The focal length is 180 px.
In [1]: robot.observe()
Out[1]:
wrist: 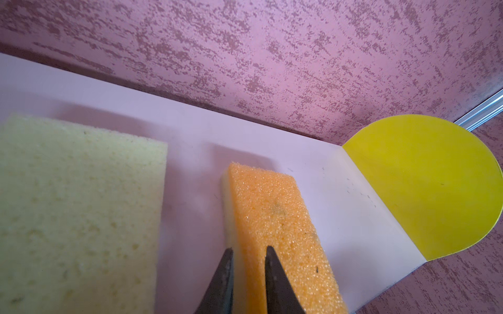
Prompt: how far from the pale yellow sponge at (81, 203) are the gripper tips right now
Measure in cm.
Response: approx. 8.1 centimetres

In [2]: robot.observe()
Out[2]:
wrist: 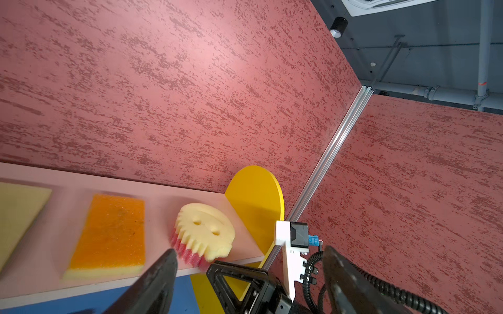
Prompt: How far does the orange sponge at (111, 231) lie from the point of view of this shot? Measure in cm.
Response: approx. 22.0 centimetres

